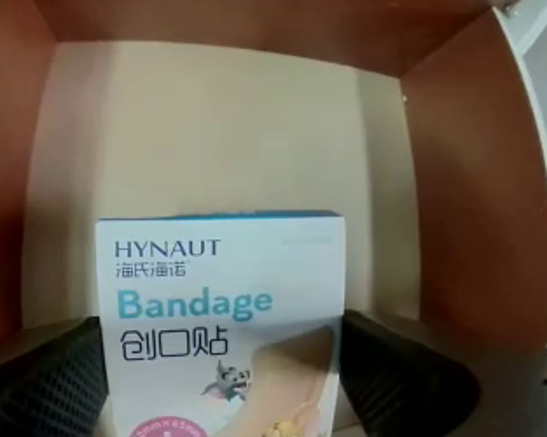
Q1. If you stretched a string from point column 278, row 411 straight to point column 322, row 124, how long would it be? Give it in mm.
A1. about 160 mm

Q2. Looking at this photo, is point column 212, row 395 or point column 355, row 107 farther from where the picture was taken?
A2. point column 355, row 107

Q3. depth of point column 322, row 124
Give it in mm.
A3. about 172 mm

